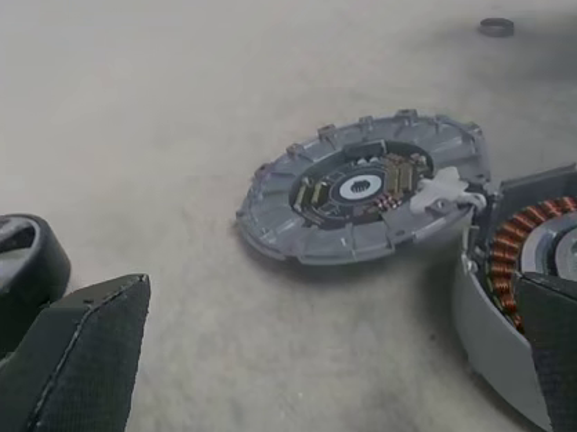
Which is more close to camera, pixel (187, 178) or pixel (20, 224)?
That would be pixel (20, 224).
From this vantage point, how far off is pixel (508, 202)? Report lengths in mm.
Approximately 162 mm.
How far is pixel (446, 423) from where the picture was taken? Report lengths in mm.
It's 140 mm away.
Along the viewing direction, how far away is pixel (325, 231)? Report lengths in mm.
Approximately 173 mm.
How far away from the viewer does pixel (476, 282) sit? Report lengths in mm.
136 mm from the camera.
